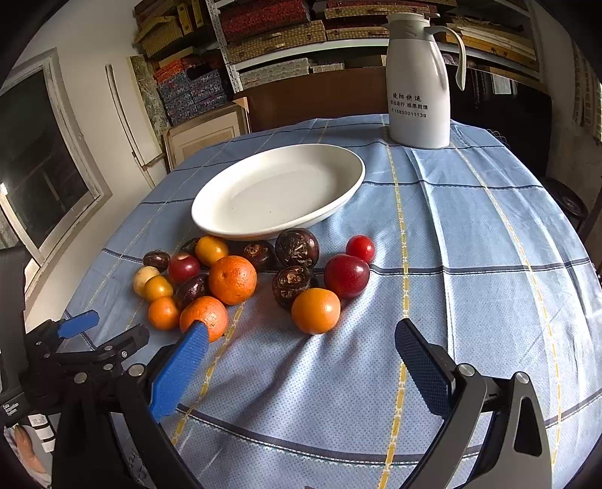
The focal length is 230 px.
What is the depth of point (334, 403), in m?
0.139
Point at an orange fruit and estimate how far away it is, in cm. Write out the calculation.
Position in the image: (316, 308)
Edge pixels: (292, 306), (339, 315)
Size in the image = √((339 - 292)² + (315 - 306)²) = 48 px
Actual size ≈ 3.6 cm
Depth = focal length · actual size / size in the image = 230 · 3.6 / 48 = 17.2 cm
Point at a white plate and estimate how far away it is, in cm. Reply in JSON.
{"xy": [274, 190], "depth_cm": 34.9}
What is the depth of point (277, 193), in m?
0.341
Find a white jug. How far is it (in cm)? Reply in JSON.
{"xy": [417, 73], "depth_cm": 28.9}
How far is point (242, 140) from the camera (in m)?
0.638
